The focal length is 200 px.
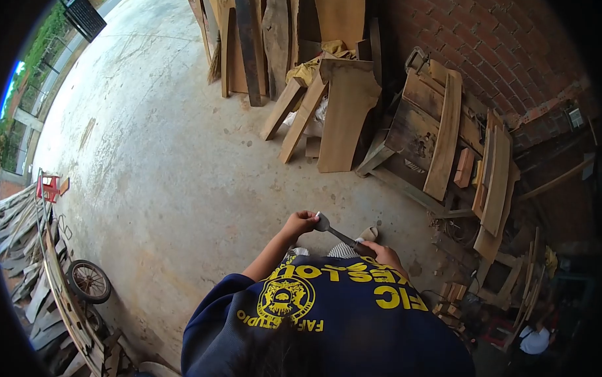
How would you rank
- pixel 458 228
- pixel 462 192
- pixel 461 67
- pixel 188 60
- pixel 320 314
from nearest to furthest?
pixel 320 314, pixel 462 192, pixel 461 67, pixel 458 228, pixel 188 60

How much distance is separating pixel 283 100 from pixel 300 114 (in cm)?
14.2

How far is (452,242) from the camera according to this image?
1.335 m

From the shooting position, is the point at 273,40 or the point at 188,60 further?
the point at 188,60

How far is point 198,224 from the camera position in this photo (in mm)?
1398

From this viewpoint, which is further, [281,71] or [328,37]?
[281,71]

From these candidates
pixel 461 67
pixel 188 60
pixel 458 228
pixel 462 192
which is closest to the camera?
pixel 462 192

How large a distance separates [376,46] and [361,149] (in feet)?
2.428

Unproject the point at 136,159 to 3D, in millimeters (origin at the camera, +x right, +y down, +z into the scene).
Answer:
(-1632, -293, 1492)

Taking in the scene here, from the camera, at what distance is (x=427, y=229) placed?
140.0 cm

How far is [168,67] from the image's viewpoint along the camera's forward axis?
1639 millimetres

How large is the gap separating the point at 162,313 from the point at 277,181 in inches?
63.26

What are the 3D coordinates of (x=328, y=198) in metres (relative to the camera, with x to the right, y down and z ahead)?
(0.199, 0.075, 1.450)

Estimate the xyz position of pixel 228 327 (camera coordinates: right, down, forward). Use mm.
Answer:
(-86, 164, 186)

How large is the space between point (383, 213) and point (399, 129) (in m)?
0.858

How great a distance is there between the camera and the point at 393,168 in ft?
4.170

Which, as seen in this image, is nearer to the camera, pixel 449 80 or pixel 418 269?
pixel 449 80

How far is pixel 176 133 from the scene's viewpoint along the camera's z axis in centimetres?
152.2

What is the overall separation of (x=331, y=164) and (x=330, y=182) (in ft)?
0.527

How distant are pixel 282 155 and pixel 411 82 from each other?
0.960 metres

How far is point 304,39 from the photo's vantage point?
3.756 feet

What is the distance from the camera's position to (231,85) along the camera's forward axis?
1510 mm

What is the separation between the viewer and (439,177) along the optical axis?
0.678 m
